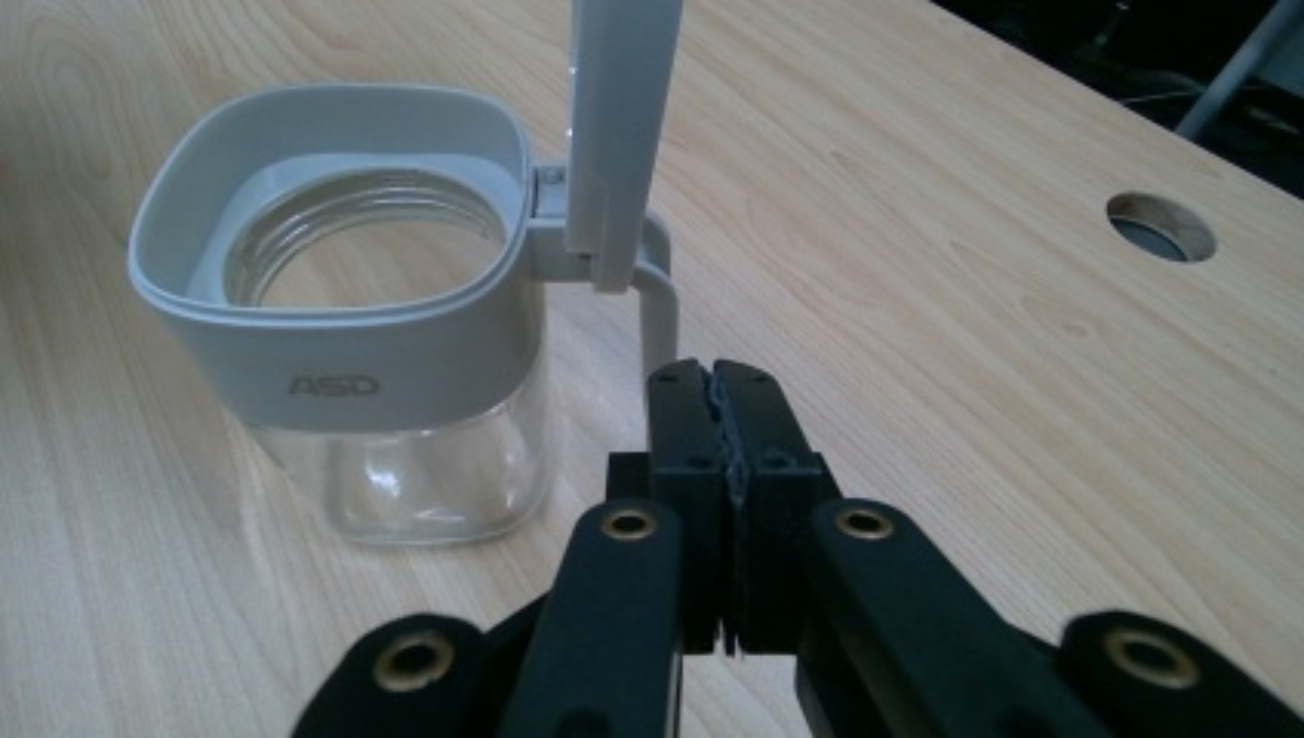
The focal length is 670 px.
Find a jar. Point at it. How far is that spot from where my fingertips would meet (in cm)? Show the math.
Where the fingertips would meet: pixel (703, 407), depth: about 11.2 cm
Jar: pixel (361, 361), depth: about 12.5 cm
Ahead = object depth - fingertip depth = 12.5 - 11.2 = 1.3 cm
Right of the fingertips: about -6.3 cm
Down from the fingertips: about -0.8 cm
Distance = sqrt(ahead^2 + right^2 + down^2) = sqrt(1.3^2 + (-6.3)^2 + (-0.8)^2) = 6.5 cm
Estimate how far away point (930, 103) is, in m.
0.37
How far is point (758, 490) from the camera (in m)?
0.08
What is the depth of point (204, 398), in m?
0.23
